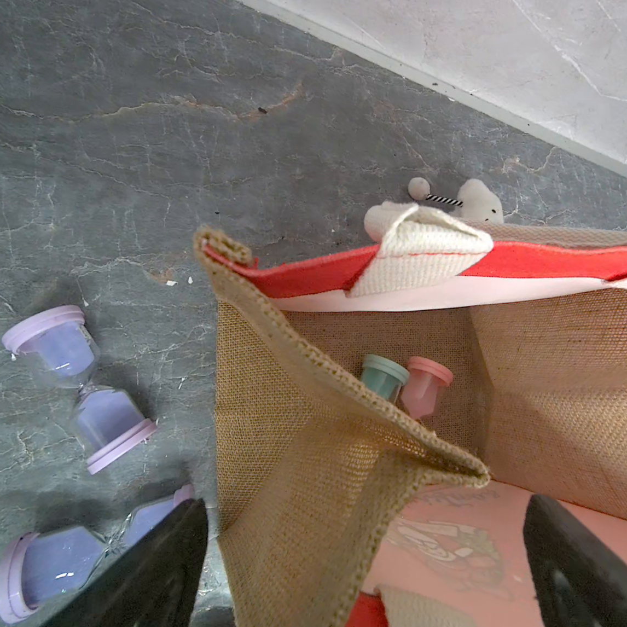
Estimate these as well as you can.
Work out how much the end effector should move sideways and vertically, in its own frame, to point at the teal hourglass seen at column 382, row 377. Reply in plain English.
Shift 0.6 in to the right and 4.2 in down.

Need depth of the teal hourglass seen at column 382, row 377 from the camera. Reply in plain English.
Maybe 13.0 in.

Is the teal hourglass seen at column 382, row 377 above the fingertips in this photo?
Yes.

